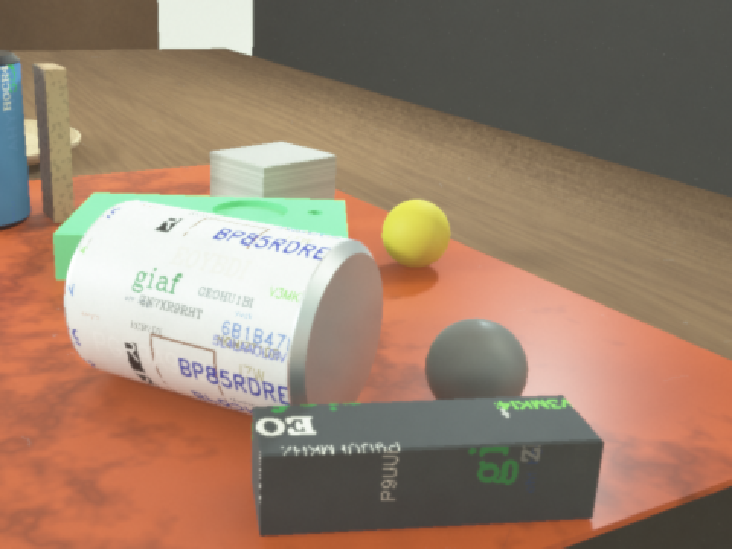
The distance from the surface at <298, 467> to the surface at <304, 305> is 2.3 inches.
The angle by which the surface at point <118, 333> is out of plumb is 4°.
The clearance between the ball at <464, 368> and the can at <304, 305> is 0.8 inches.
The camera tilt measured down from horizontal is 19°.
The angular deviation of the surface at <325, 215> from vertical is 88°.
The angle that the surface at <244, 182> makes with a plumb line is 0°.
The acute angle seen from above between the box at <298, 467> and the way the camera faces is 78°.
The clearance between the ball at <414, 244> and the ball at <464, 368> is 5.7 inches.
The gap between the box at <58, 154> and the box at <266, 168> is 3.8 inches.
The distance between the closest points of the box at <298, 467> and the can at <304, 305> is 0.4 inches.
